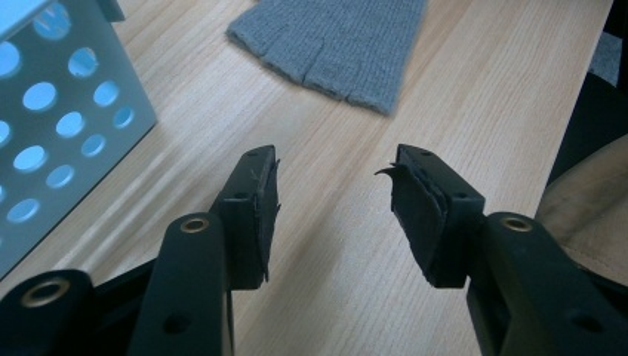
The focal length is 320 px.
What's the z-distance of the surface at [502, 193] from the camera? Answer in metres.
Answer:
Around 0.157 m
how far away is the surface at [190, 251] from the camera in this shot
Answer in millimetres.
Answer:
Around 65 mm
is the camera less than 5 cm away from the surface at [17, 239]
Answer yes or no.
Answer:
No
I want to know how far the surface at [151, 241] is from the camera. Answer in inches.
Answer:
Around 5.1 in
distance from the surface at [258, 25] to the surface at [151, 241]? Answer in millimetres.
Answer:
Around 119 mm
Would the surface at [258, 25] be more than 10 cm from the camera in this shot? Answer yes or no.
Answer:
Yes
